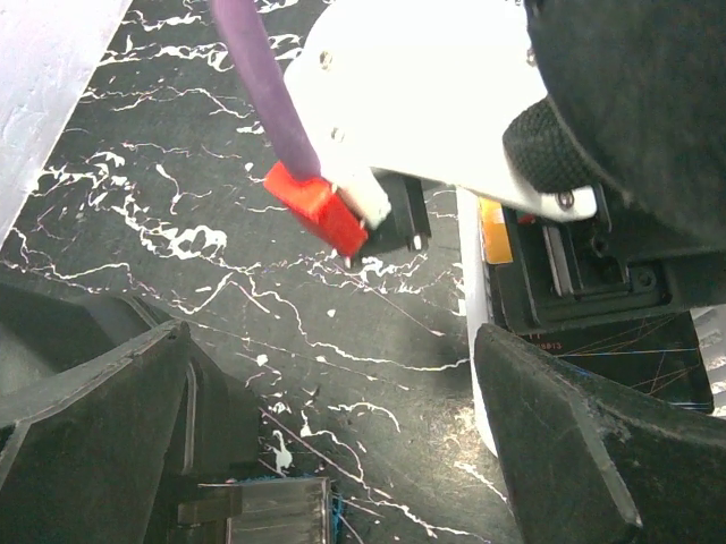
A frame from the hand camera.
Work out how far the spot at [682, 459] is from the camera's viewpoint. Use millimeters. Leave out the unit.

63

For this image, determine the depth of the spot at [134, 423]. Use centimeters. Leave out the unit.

10.9

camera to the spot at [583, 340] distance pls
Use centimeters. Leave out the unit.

23.3

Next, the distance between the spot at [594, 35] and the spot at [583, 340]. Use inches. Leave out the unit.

8.1

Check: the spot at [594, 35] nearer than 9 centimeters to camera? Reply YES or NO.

YES

